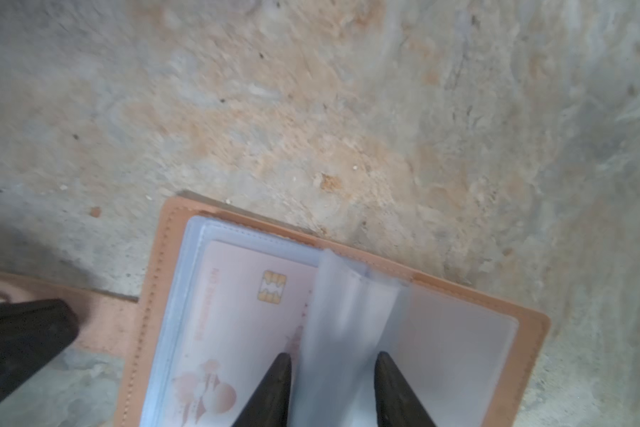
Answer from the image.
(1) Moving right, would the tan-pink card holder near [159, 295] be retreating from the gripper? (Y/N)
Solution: N
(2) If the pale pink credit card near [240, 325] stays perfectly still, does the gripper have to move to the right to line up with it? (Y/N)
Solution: N
